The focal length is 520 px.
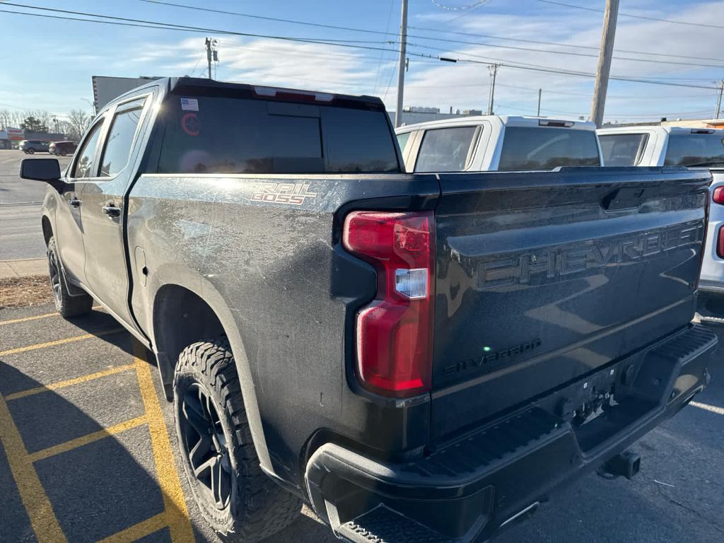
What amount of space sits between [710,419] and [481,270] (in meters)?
3.21

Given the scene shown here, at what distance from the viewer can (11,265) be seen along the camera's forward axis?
8.15 metres

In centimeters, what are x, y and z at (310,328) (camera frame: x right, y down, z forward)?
(-16, 18, 163)

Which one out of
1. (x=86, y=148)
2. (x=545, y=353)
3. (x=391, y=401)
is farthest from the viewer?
(x=86, y=148)

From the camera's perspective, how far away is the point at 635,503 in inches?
110

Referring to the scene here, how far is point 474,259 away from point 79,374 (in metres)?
3.87

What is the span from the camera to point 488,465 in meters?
1.56

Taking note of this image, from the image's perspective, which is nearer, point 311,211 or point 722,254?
point 311,211

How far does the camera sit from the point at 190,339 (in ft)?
9.16

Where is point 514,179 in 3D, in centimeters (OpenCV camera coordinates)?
(48, -29, 163)

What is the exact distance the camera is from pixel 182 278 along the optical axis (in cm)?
235

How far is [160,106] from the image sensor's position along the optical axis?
9.93 feet

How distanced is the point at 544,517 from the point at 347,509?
154 centimetres

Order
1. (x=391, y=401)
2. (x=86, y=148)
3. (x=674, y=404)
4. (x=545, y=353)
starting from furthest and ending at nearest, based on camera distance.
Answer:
1. (x=86, y=148)
2. (x=674, y=404)
3. (x=545, y=353)
4. (x=391, y=401)

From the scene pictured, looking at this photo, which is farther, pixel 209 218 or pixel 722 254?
pixel 722 254

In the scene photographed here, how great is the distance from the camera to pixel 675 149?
668cm

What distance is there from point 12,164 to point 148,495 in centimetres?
5115

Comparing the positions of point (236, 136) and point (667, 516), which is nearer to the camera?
point (667, 516)

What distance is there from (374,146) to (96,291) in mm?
2375

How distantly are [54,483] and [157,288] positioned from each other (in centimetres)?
128

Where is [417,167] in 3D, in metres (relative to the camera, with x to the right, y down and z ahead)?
(0.73, -1.37, 6.79)

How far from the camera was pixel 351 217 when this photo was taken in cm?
154

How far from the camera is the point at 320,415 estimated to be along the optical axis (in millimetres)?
1653
